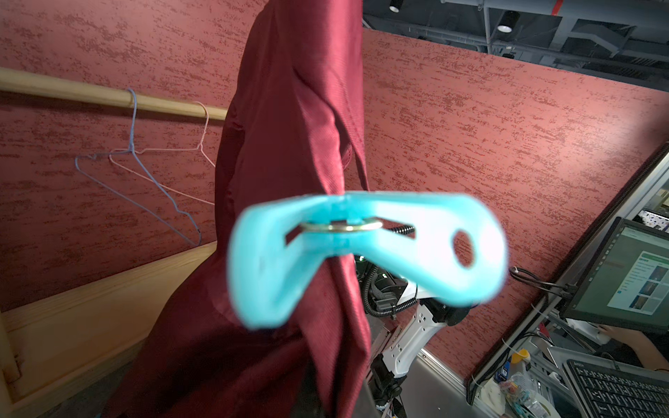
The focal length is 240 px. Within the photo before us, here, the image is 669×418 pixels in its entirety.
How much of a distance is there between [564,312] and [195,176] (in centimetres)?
105.0

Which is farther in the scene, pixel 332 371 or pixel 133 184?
pixel 133 184

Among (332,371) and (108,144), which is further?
(108,144)

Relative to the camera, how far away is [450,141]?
2.530 feet

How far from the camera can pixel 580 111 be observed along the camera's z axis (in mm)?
601

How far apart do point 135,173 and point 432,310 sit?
78.0 centimetres

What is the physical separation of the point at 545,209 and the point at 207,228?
1.115 m

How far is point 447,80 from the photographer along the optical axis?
0.750m

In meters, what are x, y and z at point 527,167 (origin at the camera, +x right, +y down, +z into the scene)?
(0.549, -0.111, 0.675)

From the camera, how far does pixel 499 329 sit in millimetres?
779

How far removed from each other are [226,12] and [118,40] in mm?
267

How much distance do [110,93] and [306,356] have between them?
0.538 m

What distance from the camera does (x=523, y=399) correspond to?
32.73 inches

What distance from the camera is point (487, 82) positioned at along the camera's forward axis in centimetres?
69.5

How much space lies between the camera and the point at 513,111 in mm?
673

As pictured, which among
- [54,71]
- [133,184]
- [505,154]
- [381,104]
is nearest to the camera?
[54,71]

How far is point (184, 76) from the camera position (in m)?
0.624

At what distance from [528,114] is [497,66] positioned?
155 millimetres

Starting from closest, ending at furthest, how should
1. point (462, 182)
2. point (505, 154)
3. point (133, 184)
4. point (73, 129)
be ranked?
point (73, 129), point (133, 184), point (505, 154), point (462, 182)

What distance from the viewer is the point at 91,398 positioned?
496mm

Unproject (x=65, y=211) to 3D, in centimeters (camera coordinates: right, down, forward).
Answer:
(-65.2, 0.6, 56.4)

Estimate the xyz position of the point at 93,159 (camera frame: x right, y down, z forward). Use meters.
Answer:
(-0.576, -0.111, 0.556)

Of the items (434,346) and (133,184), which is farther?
(434,346)
